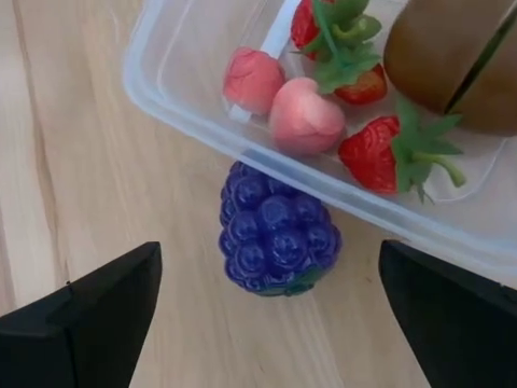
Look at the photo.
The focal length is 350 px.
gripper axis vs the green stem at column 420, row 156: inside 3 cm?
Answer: no
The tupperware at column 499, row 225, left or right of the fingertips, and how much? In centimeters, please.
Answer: right 9.8 cm
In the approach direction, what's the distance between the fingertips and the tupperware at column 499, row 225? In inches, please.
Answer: 1.3 in
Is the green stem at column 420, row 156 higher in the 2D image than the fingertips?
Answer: yes
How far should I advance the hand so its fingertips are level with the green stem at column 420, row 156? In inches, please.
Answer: 1.0 in
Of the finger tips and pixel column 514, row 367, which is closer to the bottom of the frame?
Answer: pixel column 514, row 367
